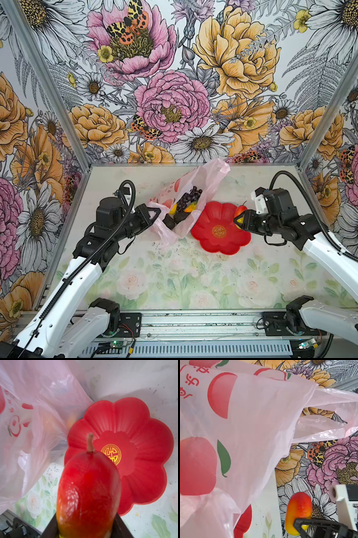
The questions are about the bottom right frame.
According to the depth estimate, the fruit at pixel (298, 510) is 339 mm from the camera.
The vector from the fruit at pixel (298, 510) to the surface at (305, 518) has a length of 17 mm.
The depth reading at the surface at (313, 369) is 739 mm.
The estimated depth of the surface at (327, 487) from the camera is 806 mm.
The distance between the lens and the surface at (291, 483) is 874 mm.
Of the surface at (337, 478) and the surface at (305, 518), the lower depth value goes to the surface at (305, 518).
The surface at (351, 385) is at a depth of 845 mm.
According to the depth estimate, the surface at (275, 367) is 682 mm from the camera.
